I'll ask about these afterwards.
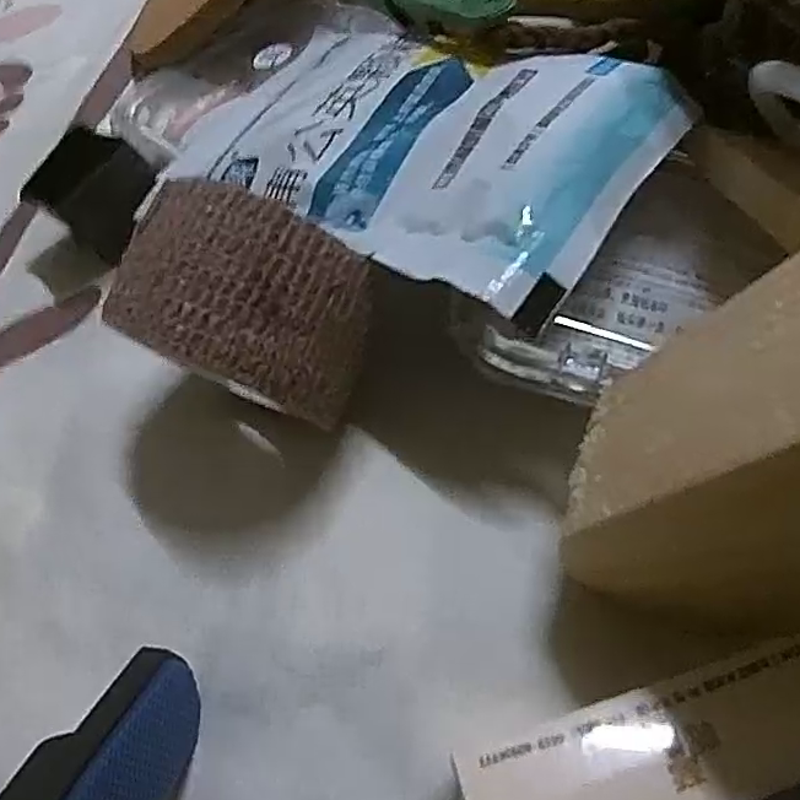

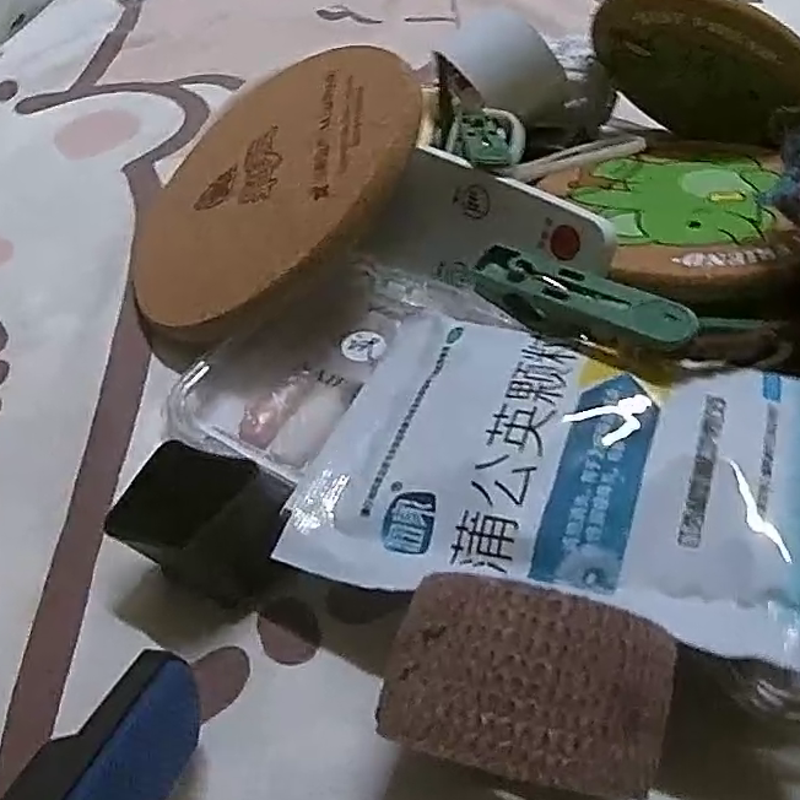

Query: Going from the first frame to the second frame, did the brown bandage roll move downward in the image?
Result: yes
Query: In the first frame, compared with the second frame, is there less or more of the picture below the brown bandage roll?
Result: more
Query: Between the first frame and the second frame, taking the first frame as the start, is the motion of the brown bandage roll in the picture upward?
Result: no
